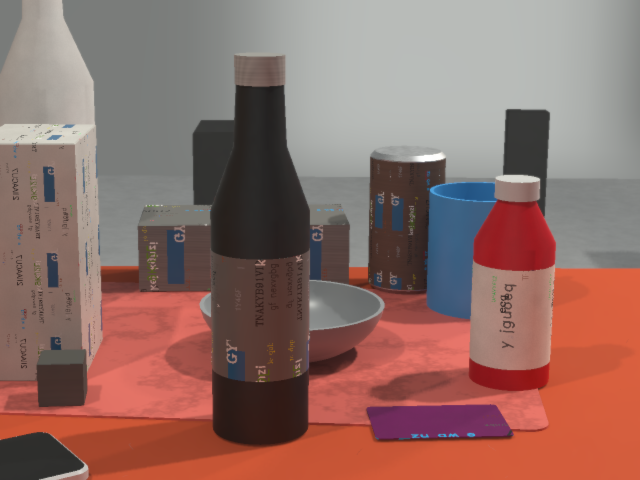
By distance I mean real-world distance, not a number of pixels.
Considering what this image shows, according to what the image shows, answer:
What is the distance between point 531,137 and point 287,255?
339.8 centimetres

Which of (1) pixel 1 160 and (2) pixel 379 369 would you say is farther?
(2) pixel 379 369

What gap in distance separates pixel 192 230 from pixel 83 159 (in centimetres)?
22.7

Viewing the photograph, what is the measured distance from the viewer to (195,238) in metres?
1.06

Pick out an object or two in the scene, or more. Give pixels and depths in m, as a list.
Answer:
- block [62, 378]: 0.792 m
- box [48, 245]: 0.821 m

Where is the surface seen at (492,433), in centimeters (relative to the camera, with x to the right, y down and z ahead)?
(10.7, 12.0, 75.6)

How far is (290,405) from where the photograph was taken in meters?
0.74

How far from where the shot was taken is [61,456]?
2.300 feet

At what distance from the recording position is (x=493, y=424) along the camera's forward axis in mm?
771

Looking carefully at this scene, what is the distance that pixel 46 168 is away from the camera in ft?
2.65

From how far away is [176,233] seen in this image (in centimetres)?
105.6

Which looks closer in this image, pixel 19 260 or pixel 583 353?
pixel 19 260

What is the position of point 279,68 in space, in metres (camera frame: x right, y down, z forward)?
(-0.023, -0.099, 0.707)

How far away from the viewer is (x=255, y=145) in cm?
71.0

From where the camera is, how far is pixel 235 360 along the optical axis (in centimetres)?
72.9

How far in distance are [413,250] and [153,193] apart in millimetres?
4118

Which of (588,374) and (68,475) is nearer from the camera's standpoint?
(68,475)

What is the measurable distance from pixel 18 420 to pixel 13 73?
0.30 metres
